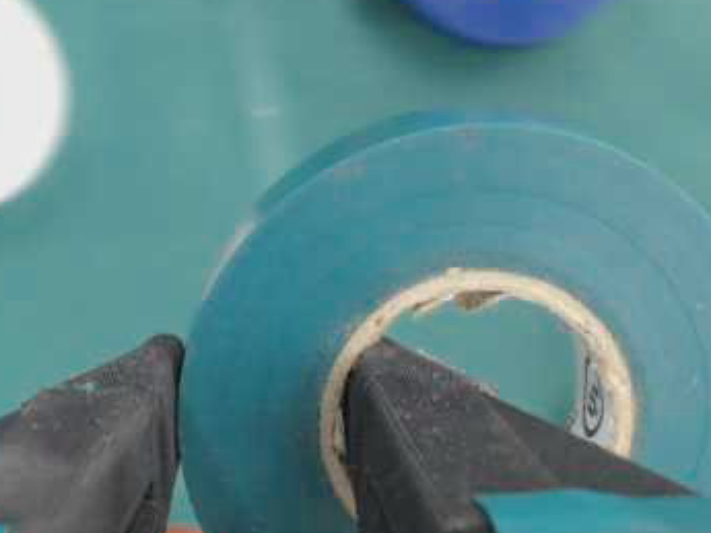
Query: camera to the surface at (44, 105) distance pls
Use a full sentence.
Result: The distance from the camera to the surface at (44, 105) is 0.39 meters.
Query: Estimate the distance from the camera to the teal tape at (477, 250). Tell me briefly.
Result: The depth of the teal tape at (477, 250) is 0.15 meters.
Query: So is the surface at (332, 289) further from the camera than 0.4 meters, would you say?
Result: no
